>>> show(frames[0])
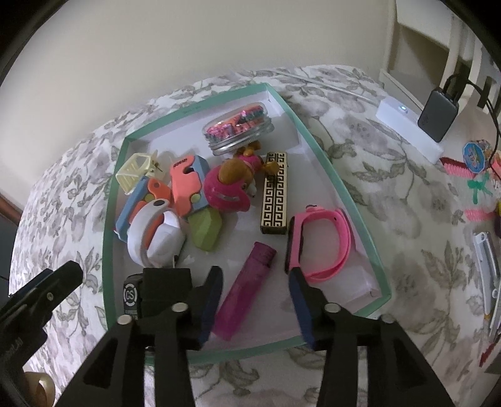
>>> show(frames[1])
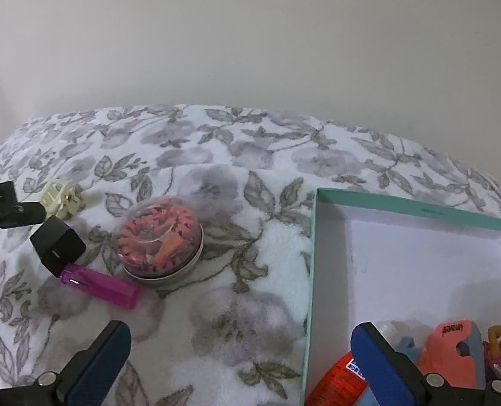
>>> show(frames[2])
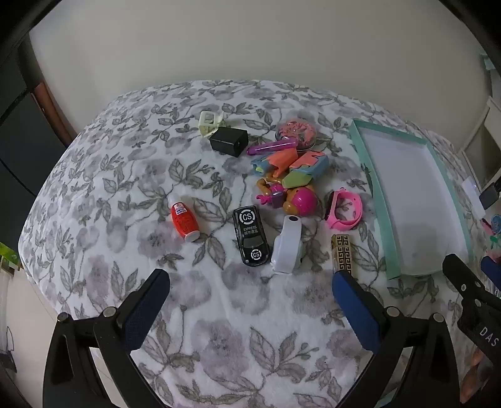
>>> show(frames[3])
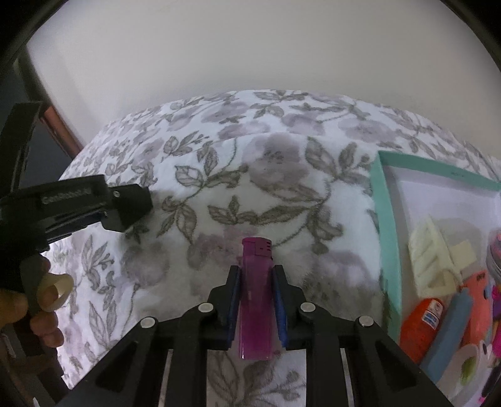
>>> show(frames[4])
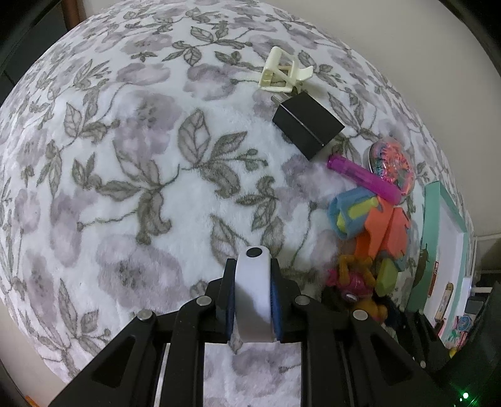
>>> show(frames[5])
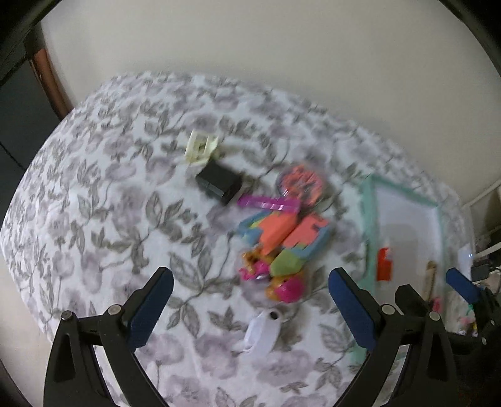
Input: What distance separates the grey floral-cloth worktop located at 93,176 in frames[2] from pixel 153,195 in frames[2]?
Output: The actual distance between the grey floral-cloth worktop located at 93,176 in frames[2] and pixel 153,195 in frames[2] is close to 200 mm.
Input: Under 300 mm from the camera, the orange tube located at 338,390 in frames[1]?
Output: yes
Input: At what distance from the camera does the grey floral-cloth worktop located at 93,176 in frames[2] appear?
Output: The z-distance from the camera to the grey floral-cloth worktop located at 93,176 in frames[2] is 311 mm.
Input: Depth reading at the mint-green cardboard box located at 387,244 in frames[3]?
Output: The camera depth at the mint-green cardboard box located at 387,244 in frames[3] is 107 mm.
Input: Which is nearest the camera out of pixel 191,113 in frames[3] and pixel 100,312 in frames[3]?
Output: For pixel 191,113 in frames[3] versus pixel 100,312 in frames[3], closer to the camera is pixel 100,312 in frames[3].
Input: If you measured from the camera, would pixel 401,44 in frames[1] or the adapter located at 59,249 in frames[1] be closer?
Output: In the depth comparison of pixel 401,44 in frames[1] and the adapter located at 59,249 in frames[1], the closer one is the adapter located at 59,249 in frames[1].
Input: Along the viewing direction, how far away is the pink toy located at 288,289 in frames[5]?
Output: In camera coordinates, the pink toy located at 288,289 in frames[5] has a depth of 189 mm.
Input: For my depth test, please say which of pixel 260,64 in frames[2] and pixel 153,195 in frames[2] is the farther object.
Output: In terms of distance to the camera, between pixel 260,64 in frames[2] and pixel 153,195 in frames[2] the larger belongs to pixel 260,64 in frames[2].
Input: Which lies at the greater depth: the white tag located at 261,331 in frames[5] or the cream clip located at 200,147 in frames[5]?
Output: In terms of distance to the camera, between the white tag located at 261,331 in frames[5] and the cream clip located at 200,147 in frames[5] the larger belongs to the cream clip.
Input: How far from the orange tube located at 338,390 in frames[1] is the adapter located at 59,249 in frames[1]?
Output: The distance from the adapter located at 59,249 in frames[1] to the orange tube located at 338,390 in frames[1] is 234 mm.
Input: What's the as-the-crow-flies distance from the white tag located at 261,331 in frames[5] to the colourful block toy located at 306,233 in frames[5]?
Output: Straight-line distance, the white tag located at 261,331 in frames[5] to the colourful block toy located at 306,233 in frames[5]: 124 mm.
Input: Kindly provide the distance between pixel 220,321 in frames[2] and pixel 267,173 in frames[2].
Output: The vector from pixel 220,321 in frames[2] to pixel 267,173 in frames[2] has a length of 190 mm.
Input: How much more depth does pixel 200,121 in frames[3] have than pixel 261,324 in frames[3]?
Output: From the camera, pixel 200,121 in frames[3] is more distant than pixel 261,324 in frames[3] by 166 mm.
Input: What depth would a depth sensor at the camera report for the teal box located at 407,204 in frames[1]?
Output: The distance between the lens and the teal box located at 407,204 in frames[1] is 199 mm.
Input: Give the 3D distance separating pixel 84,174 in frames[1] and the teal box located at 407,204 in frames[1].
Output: The actual distance between pixel 84,174 in frames[1] and the teal box located at 407,204 in frames[1] is close to 363 mm.
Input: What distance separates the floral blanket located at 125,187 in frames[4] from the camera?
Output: Seen from the camera, the floral blanket located at 125,187 in frames[4] lies at a depth of 125 mm.
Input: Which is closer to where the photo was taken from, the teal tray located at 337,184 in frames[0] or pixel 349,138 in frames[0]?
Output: Of the teal tray located at 337,184 in frames[0] and pixel 349,138 in frames[0], the lower depth value goes to the teal tray located at 337,184 in frames[0].
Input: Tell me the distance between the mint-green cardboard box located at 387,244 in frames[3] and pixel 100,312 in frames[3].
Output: From the mint-green cardboard box located at 387,244 in frames[3] to pixel 100,312 in frames[3] it is 261 mm.
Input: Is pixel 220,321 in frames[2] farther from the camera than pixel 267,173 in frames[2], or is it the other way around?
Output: Of the pair pixel 220,321 in frames[2] and pixel 267,173 in frames[2], the one farther out is pixel 267,173 in frames[2].
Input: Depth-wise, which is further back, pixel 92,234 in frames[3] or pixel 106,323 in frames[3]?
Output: Of the pair pixel 92,234 in frames[3] and pixel 106,323 in frames[3], the one farther out is pixel 92,234 in frames[3].
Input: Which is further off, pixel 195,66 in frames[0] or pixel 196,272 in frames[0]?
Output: Out of pixel 195,66 in frames[0] and pixel 196,272 in frames[0], the one further from the camera is pixel 195,66 in frames[0].
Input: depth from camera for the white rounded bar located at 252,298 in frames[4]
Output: The camera sees the white rounded bar located at 252,298 in frames[4] at a depth of 92 mm.
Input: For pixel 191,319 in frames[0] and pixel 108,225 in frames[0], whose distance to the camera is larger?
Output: For pixel 191,319 in frames[0] versus pixel 108,225 in frames[0], the deeper object is pixel 108,225 in frames[0].
